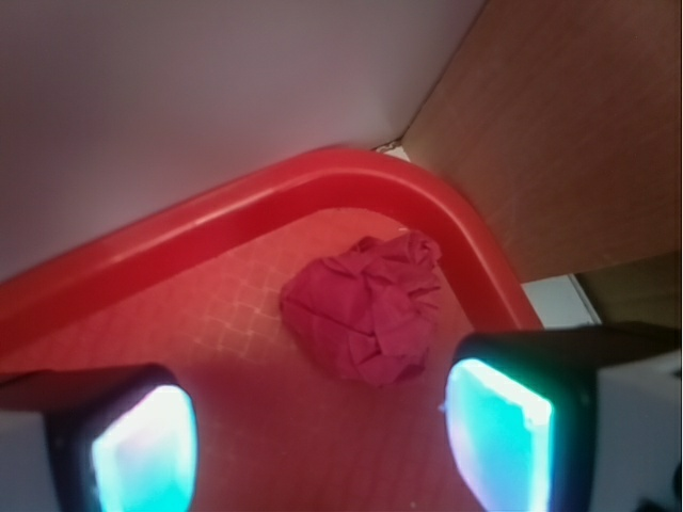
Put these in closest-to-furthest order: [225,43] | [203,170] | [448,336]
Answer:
[225,43]
[203,170]
[448,336]

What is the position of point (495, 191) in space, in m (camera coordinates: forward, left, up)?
(0.115, -0.057, 0.023)

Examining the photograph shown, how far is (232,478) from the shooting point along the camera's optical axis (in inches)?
4.45

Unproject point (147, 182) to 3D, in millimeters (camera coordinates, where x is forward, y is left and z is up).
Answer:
(98, 50, 22)

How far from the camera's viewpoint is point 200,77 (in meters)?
0.07

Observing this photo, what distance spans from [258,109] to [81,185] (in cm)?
4.9

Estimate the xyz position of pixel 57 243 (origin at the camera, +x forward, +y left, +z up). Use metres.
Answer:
(0.102, 0.081, 0.005)

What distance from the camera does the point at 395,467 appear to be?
0.12 m

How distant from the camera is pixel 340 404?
0.12m

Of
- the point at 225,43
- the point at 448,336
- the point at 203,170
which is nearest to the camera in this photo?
the point at 225,43

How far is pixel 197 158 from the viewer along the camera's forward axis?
0.325 ft

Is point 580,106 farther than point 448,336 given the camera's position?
No

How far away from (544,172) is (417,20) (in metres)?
0.05

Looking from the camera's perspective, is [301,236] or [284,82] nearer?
[284,82]

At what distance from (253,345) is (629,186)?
117 millimetres

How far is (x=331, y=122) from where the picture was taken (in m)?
0.12

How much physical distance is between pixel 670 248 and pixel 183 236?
13.3cm

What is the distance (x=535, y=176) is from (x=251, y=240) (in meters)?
0.10

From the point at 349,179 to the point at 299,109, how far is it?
3.5cm

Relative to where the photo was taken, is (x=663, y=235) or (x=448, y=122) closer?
(x=663, y=235)

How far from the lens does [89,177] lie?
0.08 m

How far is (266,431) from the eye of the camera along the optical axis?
0.387 feet

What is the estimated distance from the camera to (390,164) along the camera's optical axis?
128 millimetres
